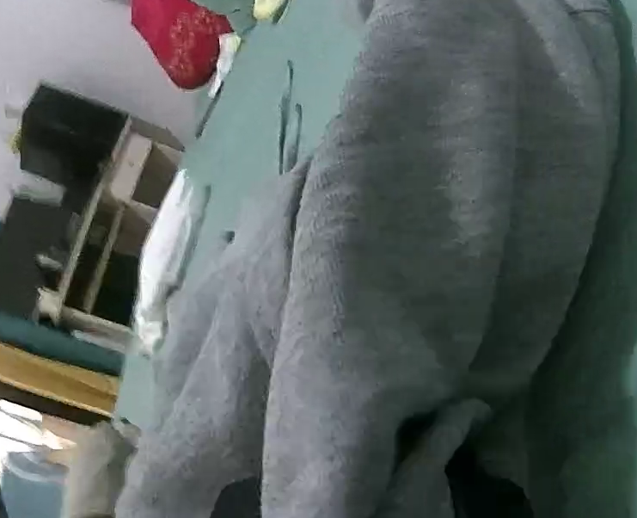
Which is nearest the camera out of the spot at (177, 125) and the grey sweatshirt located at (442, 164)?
The grey sweatshirt located at (442, 164).

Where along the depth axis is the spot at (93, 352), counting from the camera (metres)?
1.771 metres.

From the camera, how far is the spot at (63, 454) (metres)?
1.219 metres.

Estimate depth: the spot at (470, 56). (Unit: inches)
4.6 inches.

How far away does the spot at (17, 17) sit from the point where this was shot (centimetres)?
178.3 centimetres.

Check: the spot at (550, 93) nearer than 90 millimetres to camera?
No.

